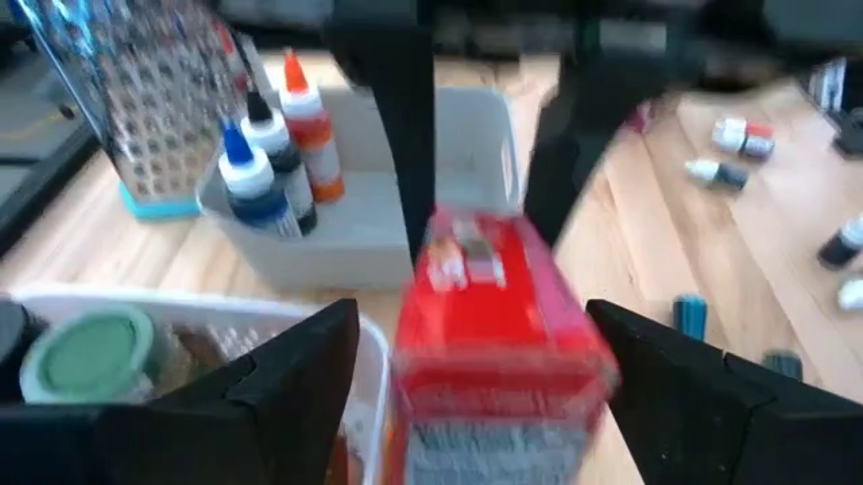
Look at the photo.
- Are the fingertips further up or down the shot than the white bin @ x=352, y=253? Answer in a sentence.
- In the shot, the fingertips appear further down.
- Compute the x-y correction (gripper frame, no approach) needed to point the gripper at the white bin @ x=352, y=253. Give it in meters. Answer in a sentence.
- Move 0.062 m to the left and 0.042 m down.
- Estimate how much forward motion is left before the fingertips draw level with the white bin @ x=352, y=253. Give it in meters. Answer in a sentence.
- The white bin @ x=352, y=253 is 0.158 m ahead.
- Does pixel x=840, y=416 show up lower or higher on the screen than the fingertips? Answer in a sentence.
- Pixel x=840, y=416 is lower in the image.
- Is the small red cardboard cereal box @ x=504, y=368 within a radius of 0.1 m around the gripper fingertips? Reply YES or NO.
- YES
